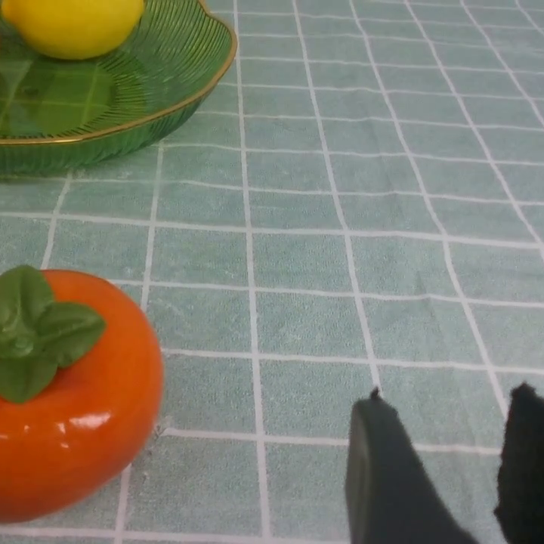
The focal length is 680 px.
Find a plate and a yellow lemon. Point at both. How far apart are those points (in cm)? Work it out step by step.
Plate: at (60, 114), depth ≈ 41.5 cm
Yellow lemon: at (73, 29), depth ≈ 43.4 cm
Difference across the image ≈ 5.9 cm
Depth difference = 43.4 − 41.5 = 1.9 cm
Straight-line distance = √(difference across the image² + depth difference²) = √(5.9² + 1.9²) = 6.2 cm
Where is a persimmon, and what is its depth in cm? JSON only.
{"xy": [20, 384], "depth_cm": 19.5}
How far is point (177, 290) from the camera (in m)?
0.310
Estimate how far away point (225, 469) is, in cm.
24.6
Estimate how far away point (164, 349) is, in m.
0.285
